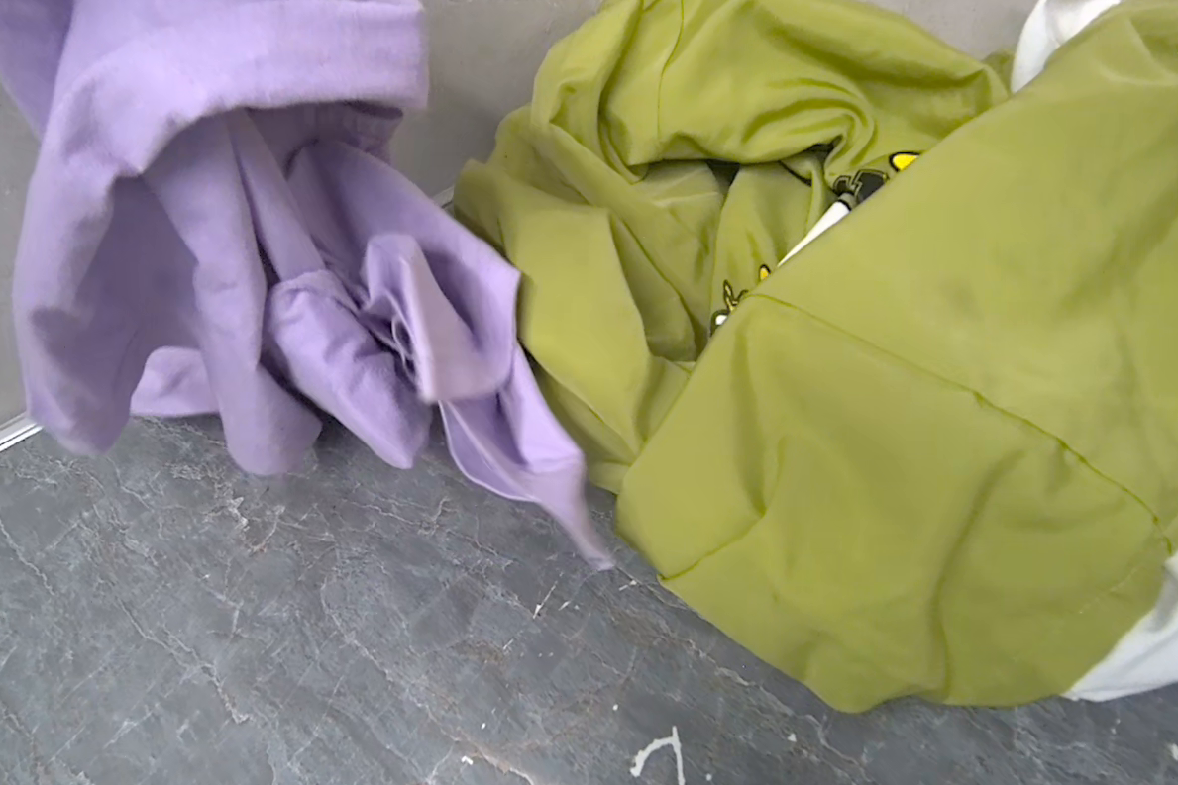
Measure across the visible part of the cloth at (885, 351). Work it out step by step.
Actual size ~ 27.3 cm
Edge pixels: (864, 708), (906, 22)
Size in the image = sqrt((906 - 864)**2 + (708 - 22)**2) = 687 px
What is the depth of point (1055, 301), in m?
0.246
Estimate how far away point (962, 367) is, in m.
0.228
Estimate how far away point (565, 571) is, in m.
0.315
